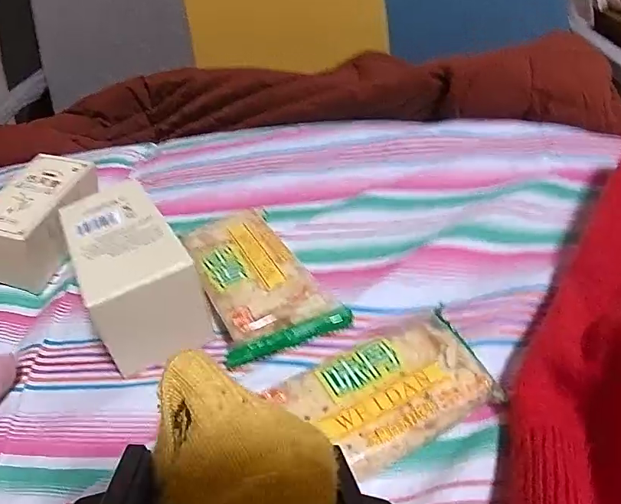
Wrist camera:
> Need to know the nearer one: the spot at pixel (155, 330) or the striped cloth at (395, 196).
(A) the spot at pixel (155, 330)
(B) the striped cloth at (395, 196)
A
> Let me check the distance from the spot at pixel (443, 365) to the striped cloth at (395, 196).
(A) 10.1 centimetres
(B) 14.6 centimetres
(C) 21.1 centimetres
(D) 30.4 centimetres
B
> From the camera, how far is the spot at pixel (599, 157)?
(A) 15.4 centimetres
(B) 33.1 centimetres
B
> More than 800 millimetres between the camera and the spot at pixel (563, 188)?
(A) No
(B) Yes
A
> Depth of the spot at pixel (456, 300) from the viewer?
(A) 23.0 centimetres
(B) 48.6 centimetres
A
